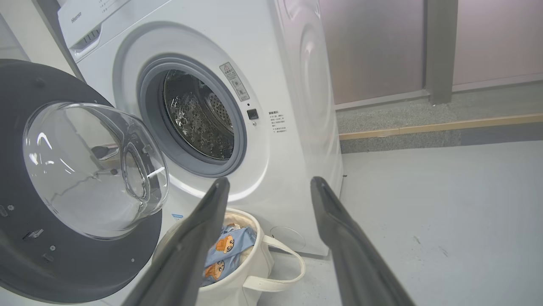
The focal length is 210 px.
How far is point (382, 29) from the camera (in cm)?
110.8
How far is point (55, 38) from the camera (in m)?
1.32
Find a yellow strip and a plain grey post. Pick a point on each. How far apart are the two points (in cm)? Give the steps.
Yellow strip: pixel (432, 128), depth ≈ 90.8 cm
Plain grey post: pixel (446, 11), depth ≈ 86.9 cm
Gap across the image ≈ 51.4 cm
Depth gap = 90.8 − 86.9 = 3.9 cm
Distance = √(gap across the image² + depth gap²) = √(51.4² + 3.9²) = 51.5 cm
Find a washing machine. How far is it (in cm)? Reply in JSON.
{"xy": [210, 66], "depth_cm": 44.4}
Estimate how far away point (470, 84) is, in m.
1.03
